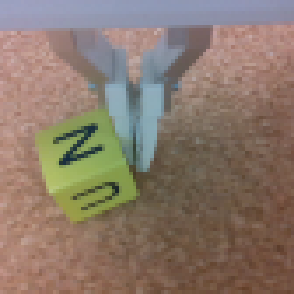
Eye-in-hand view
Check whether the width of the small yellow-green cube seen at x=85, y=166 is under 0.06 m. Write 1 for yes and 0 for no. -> 1
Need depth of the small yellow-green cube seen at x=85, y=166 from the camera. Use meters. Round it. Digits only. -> 0.15
